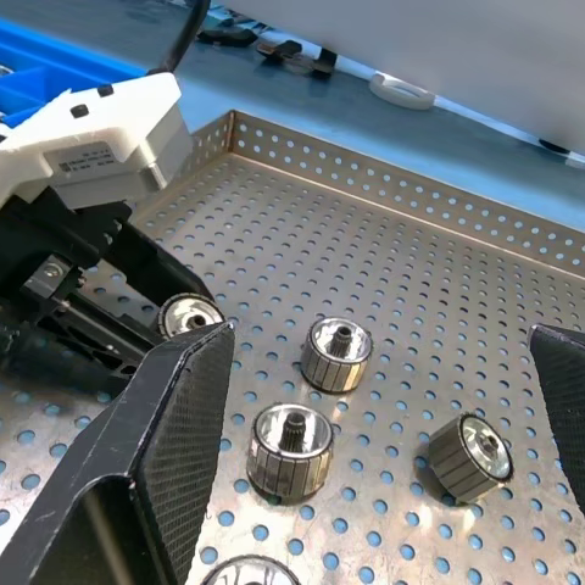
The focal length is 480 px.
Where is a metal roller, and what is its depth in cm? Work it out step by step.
Pixel: (338, 346)
Edge pixels: (304, 343), (366, 366)
Size in the image = √((366 − 304)² + (366 − 343)²) = 66 px
True size ≈ 3.4 cm
Depth = focal length × true size ÷ size in the image = 480 × 3.4 ÷ 66 = 24.7 cm
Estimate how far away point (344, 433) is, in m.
0.240
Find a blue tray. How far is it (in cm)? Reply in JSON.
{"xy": [48, 67], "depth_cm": 38.8}
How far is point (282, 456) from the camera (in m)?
0.192
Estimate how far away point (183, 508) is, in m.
0.071
